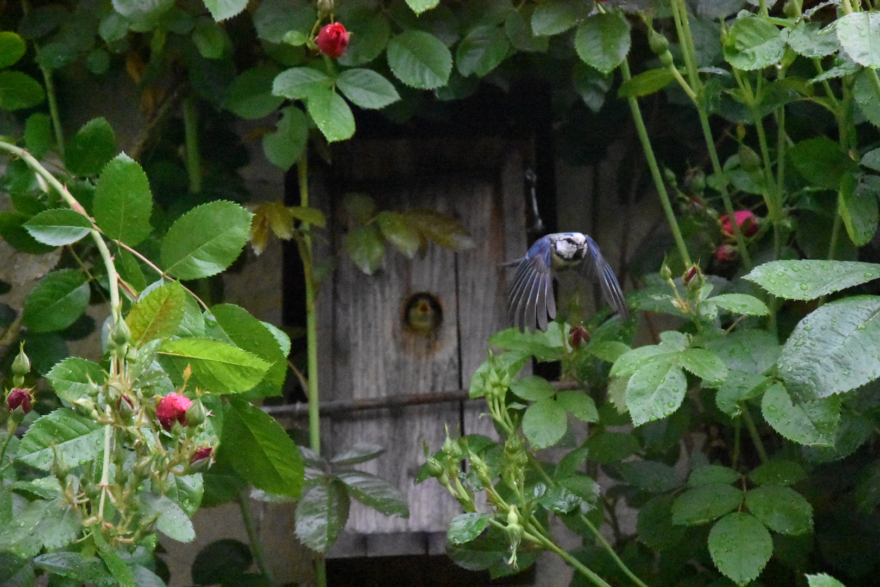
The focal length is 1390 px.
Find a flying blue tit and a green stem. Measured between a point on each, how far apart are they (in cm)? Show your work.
Flying blue tit: at (541, 277), depth ~ 95.1 cm
Green stem: at (310, 311), depth ~ 102.0 cm
Offset in the image plane ~ 16.6 cm
Depth offset = 102.0 - 95.1 = 6.9 cm
Straight-line distance = sqrt(offset in the image plane**2 + depth offset**2) = sqrt(16.6**2 + 6.9**2) = 18.0 cm
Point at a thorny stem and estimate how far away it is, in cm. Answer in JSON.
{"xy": [655, 170], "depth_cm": 92.3}
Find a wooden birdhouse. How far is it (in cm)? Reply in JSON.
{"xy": [414, 320], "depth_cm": 106.7}
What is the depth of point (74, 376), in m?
0.722
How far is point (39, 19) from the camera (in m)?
1.063
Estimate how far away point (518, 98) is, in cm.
112.3
